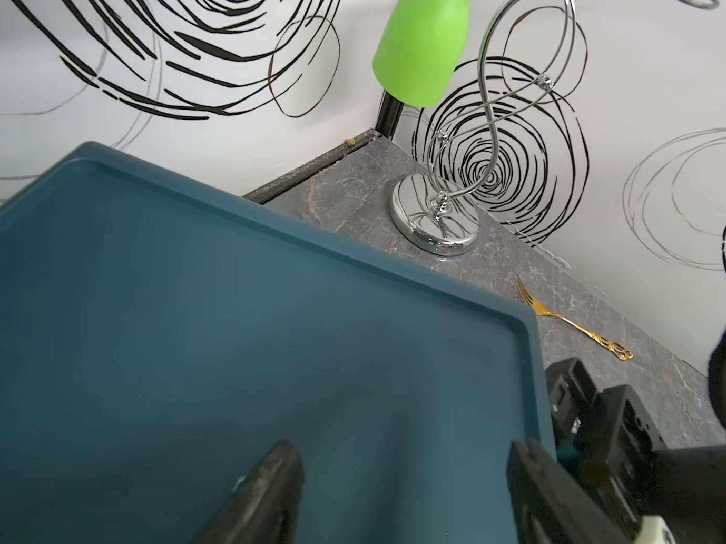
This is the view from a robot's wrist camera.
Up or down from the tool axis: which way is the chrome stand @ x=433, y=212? down
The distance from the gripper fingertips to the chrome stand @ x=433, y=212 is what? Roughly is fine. 45 cm
